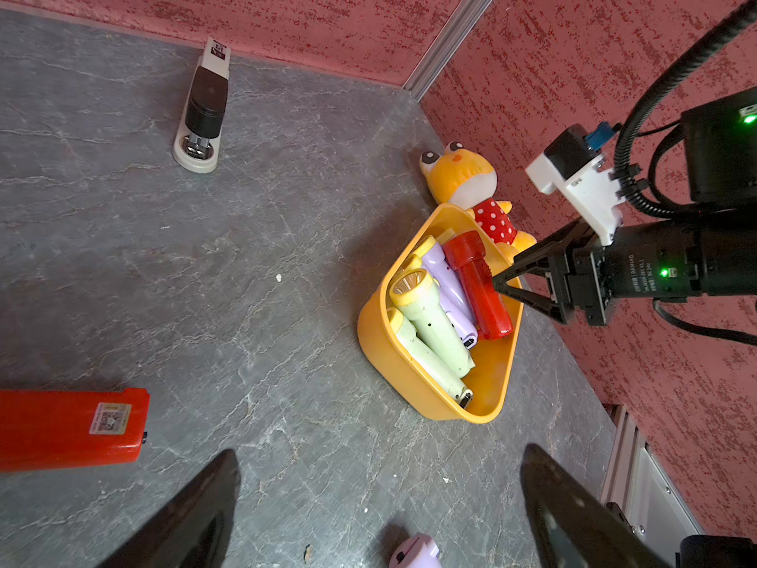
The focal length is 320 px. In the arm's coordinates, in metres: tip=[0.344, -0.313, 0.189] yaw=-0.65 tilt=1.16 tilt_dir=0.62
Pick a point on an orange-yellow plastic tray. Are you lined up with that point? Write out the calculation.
Orange-yellow plastic tray: at (388, 356)
Where the gripper would land, going straight down: (235, 493)
Error right in the picture ≈ 0.096 m
Error up in the picture ≈ 0.097 m
Picture right, in the arm's axes = (cos(yaw), sin(yaw)) = (cos(-0.65), sin(-0.65)) = (0.796, -0.605)
Picture up, in the arm's axes = (-sin(yaw), cos(yaw)) = (0.605, 0.796)
Move = error right × picture right + error up × picture up = 0.096 × (0.796, -0.605) + 0.097 × (0.605, 0.796) = (0.135, 0.019) m
Target = tip + move = (0.344, -0.313) + (0.135, 0.019) = (0.479, -0.294) m
Distance to move = √(0.135² + 0.019²) = 0.136 m
Lined up (within 0.02 m)? 0.136 ≥ 0.02, so no
